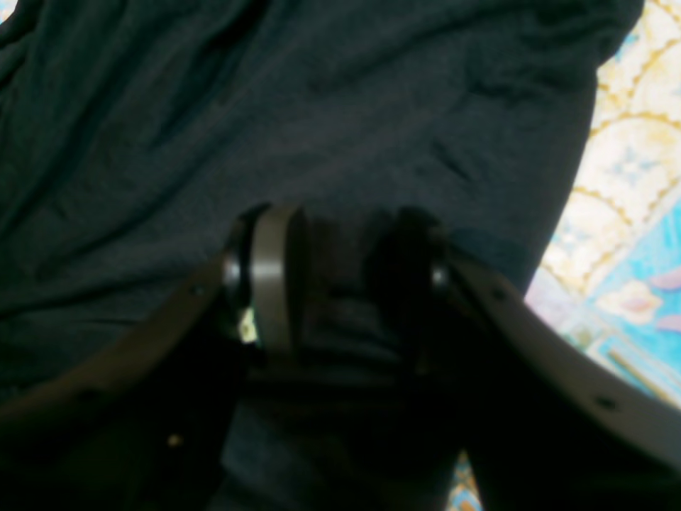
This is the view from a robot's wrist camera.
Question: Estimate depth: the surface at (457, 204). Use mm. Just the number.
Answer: 125

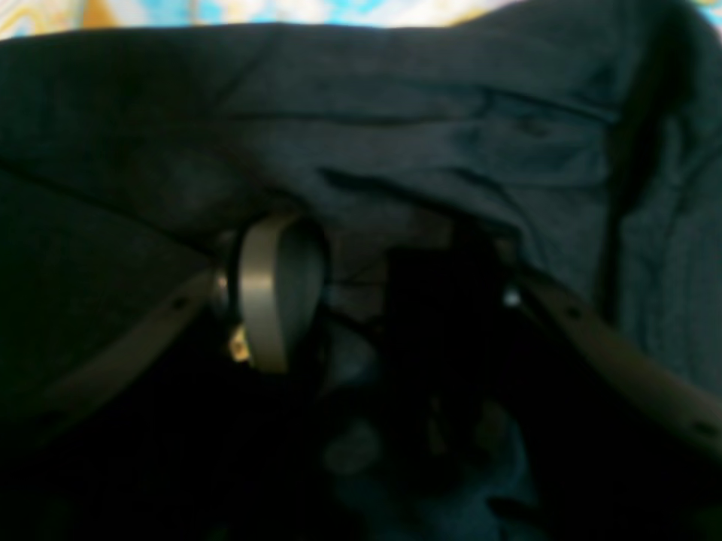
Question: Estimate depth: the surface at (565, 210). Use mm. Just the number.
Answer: 106

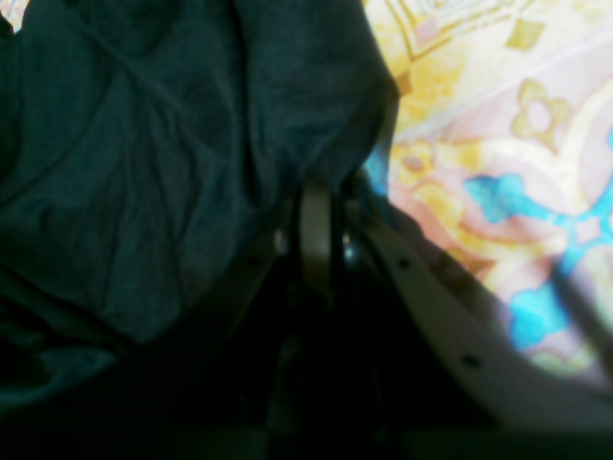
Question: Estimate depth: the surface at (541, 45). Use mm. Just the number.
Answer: 82

